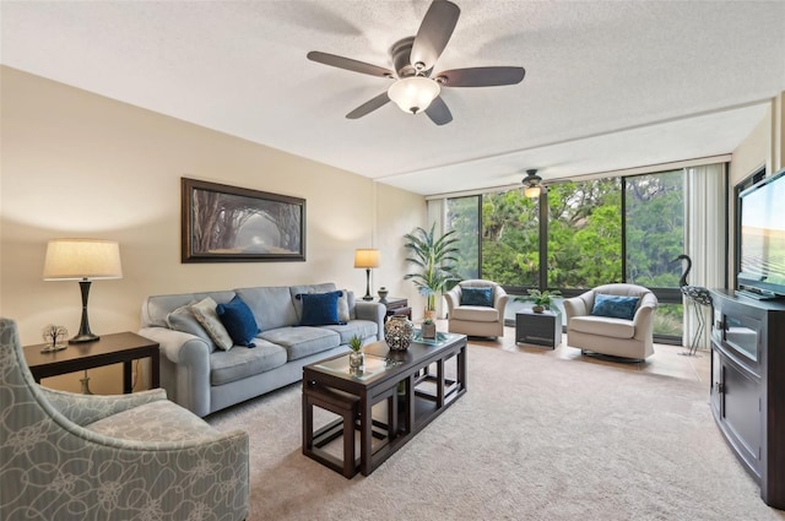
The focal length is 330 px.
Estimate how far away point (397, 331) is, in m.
2.557
